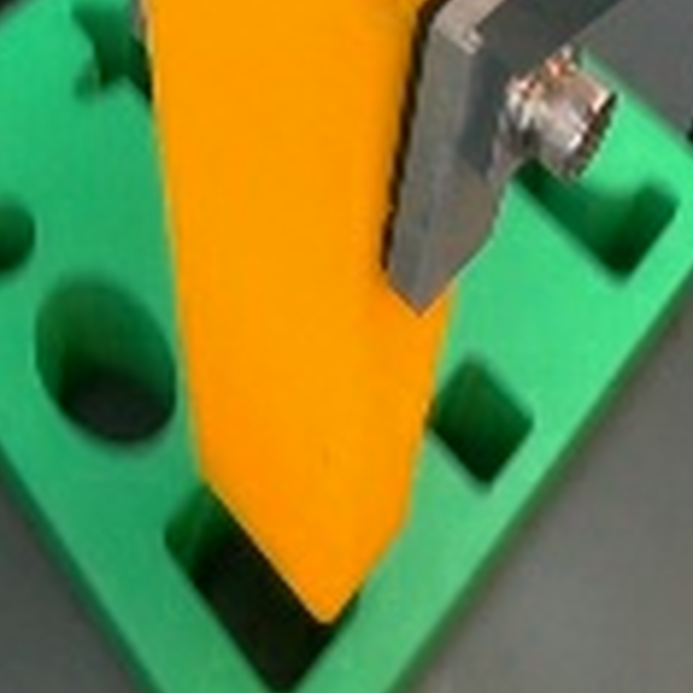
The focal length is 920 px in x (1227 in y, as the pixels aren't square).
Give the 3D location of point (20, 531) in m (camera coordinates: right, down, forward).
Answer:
(-0.113, 0.048, 0.311)

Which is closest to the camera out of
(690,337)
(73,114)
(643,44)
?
(73,114)

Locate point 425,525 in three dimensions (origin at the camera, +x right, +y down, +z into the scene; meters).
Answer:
(0.022, 0.039, 0.274)

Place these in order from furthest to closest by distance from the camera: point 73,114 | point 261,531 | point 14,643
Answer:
point 73,114 > point 14,643 > point 261,531

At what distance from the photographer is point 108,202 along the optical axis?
306 millimetres

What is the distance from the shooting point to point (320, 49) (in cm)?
11.9

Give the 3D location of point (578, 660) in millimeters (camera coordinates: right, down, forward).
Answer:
(75, 77, 314)

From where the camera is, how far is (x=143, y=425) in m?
0.327

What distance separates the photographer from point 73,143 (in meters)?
0.314

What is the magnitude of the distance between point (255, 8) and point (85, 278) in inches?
7.42

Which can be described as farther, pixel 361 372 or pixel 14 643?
pixel 14 643

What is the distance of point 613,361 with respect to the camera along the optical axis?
0.301 meters

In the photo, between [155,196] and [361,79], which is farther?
[155,196]

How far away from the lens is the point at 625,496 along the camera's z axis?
0.338 m

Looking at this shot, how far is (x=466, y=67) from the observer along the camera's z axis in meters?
0.106

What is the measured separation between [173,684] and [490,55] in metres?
0.181

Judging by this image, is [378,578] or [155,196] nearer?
[378,578]

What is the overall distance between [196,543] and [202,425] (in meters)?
0.076

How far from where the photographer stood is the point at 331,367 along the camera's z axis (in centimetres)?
16.2

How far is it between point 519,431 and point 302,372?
0.472 ft

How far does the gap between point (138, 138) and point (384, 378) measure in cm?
17.7

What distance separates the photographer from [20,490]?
283 mm
